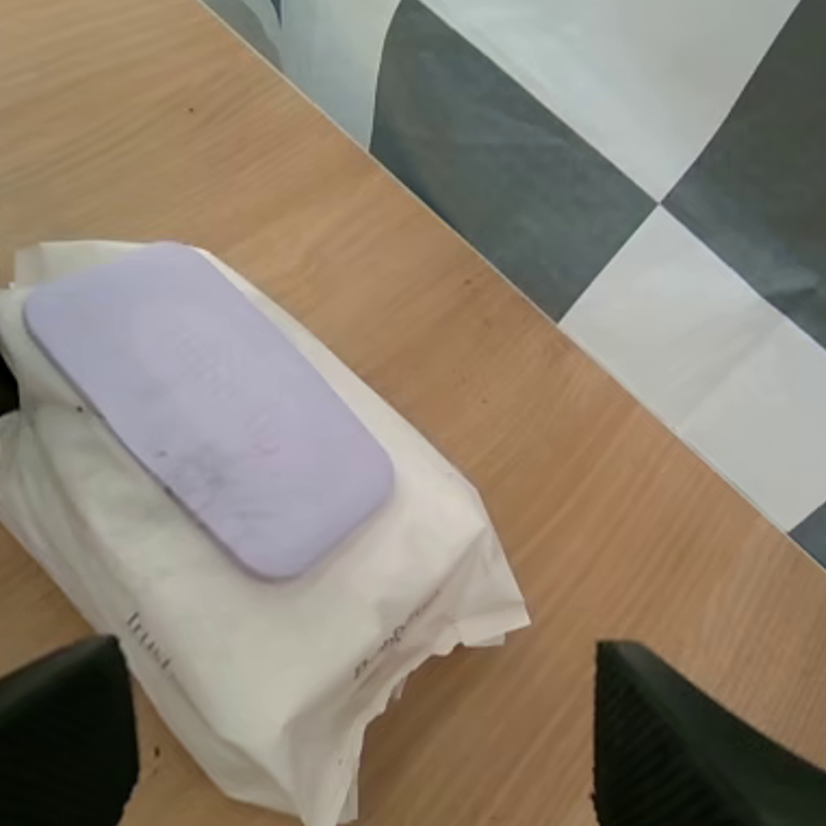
Input: How long is the lid at (204,406) in actual size? Tell me briefly.
Output: I'd say 4.6 inches.
Input: How far is the lid at (204,406) located from the pack at (269,666)? Tell me briefly.
Output: Looks like 3.1 inches.
Input: Give the depth of the lid at (204,406) relative to the camera. Tell me briefly.
Output: About 10.0 inches.
